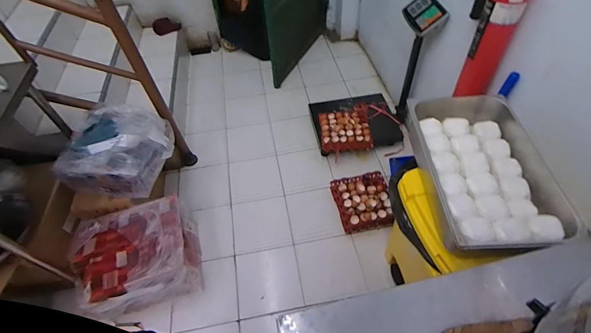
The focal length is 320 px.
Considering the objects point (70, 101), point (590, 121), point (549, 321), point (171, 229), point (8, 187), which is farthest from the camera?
point (70, 101)

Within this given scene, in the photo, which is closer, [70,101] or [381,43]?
[70,101]

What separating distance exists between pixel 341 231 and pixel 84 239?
1.19m

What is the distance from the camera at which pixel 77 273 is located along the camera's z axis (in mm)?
1408

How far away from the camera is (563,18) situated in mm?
900

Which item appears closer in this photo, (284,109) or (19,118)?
(19,118)

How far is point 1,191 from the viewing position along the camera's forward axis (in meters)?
1.49

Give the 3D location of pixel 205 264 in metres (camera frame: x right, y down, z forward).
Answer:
(-0.444, 0.483, 1.565)

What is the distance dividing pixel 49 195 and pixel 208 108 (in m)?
1.16

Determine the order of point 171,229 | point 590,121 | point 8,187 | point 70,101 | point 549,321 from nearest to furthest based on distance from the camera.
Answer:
point 549,321, point 590,121, point 171,229, point 8,187, point 70,101

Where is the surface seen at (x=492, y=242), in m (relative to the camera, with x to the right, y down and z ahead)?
(0.475, 0.184, 0.762)

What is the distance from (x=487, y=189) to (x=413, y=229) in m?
0.24

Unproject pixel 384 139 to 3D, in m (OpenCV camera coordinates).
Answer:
(0.555, -0.167, 1.973)

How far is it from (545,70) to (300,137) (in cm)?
130.5

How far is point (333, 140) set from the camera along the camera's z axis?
1829mm

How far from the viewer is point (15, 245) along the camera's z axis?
1.27m

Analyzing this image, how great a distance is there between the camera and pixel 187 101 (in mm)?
2405

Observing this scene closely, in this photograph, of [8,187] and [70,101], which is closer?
[8,187]

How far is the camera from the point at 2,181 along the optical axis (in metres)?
1.48

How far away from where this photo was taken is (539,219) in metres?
0.81

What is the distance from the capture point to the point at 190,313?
1437 millimetres

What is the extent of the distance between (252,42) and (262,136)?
101.4cm

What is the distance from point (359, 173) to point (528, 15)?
39.92 inches
